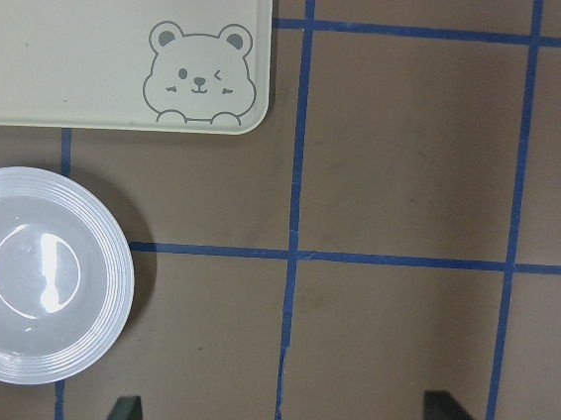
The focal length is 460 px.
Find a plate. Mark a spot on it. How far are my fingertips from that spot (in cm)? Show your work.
Where the fingertips would meet: at (279, 403), depth: about 16.0 cm
Plate: at (31, 267), depth: about 48.8 cm
Ahead = object depth - fingertip depth = 48.8 - 16.0 = 32.8 cm
Right of the fingertips: about -23.9 cm
Down from the fingertips: about -2.6 cm
Straight-line distance = sqrt(ahead^2 + right^2 + down^2) = sqrt(32.8^2 + (-23.9)^2 + (-2.6)^2) = 40.7 cm
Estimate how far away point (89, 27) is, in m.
0.47
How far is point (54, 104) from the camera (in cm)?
47.4
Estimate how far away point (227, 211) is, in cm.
49.1
